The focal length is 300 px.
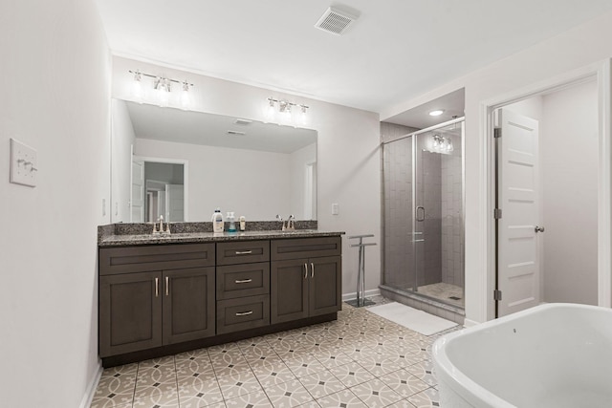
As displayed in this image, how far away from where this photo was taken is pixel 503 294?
274cm

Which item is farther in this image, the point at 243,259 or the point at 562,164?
the point at 562,164

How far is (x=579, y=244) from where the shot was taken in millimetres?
3203

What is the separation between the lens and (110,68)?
2.45 m

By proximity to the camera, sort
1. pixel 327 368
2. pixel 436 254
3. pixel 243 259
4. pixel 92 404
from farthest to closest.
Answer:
pixel 436 254
pixel 243 259
pixel 327 368
pixel 92 404

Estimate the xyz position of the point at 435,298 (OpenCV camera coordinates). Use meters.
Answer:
(1.44, 1.05, 3.32)

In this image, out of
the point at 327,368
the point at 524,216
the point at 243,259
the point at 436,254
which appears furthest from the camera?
the point at 436,254

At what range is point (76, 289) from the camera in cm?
152

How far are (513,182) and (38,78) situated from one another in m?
3.42

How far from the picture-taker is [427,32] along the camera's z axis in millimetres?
2234

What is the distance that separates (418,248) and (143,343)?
2983 mm

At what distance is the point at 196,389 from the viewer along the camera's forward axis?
1.85 meters

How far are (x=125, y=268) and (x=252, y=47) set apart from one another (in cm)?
195

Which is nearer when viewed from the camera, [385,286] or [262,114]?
[262,114]

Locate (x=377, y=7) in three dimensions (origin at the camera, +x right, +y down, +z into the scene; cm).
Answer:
(47, -129, 196)

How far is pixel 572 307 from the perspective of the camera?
1768 millimetres

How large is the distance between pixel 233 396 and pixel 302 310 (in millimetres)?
1039

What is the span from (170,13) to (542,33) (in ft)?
8.81

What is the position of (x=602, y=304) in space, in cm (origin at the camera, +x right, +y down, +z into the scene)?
(198, 67, 198)

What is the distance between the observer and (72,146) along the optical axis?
145cm

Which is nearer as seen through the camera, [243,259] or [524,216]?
[243,259]

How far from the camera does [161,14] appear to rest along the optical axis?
6.66 feet

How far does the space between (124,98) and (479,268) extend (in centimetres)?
348
